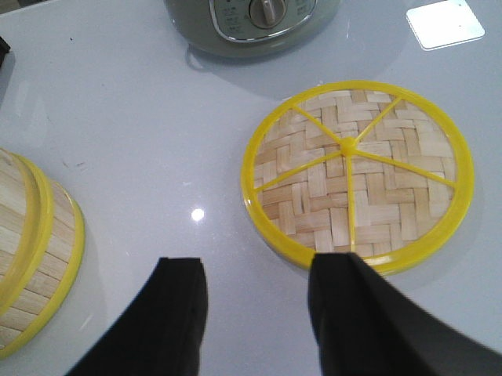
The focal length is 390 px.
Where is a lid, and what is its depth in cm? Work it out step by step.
Location: (358, 172)
Edge pixels: (241, 166), (473, 185)
Size in pixels = √((473 - 241)² + (185 - 166)²) = 233 px
Physical size ≈ 21.7 cm
Depth = focal length × physical size / size in pixels = 390 × 21.7 / 233 = 36.3 cm
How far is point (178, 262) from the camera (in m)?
0.098
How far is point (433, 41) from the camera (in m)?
0.472
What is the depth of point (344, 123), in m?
0.392
